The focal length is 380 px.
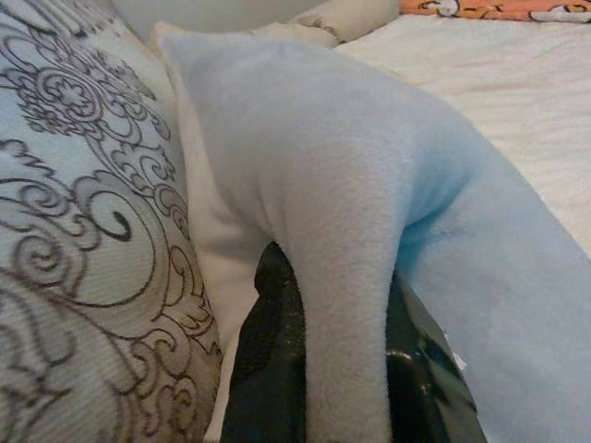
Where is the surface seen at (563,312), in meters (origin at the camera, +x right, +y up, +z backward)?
(0.067, -0.023, -0.095)

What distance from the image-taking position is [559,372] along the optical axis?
86mm

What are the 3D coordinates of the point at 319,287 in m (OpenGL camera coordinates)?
(0.004, -0.011, -0.063)

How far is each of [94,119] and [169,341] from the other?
0.103 metres

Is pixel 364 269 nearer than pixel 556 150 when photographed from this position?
Yes

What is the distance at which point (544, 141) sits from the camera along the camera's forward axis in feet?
1.655

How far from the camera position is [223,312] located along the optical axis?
0.130 metres

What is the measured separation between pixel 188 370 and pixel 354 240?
0.084m

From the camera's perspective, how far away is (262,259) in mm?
76

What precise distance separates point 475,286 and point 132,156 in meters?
0.142

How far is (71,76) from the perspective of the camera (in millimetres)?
171

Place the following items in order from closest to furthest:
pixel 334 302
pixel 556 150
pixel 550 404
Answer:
1. pixel 334 302
2. pixel 550 404
3. pixel 556 150

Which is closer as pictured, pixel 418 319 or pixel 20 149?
pixel 418 319

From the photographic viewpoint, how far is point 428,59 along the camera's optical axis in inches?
34.62

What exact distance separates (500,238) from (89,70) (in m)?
0.201

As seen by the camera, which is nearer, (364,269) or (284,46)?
(364,269)

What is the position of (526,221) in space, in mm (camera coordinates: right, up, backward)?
(67, 0, -109)

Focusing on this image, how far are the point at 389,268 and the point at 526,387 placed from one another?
0.052 meters

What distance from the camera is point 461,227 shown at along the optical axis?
0.104 meters

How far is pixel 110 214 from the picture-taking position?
0.123 metres

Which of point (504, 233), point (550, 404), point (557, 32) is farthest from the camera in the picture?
point (557, 32)

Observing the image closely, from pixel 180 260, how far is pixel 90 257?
0.129 ft

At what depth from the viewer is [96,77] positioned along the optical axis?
19.0 centimetres
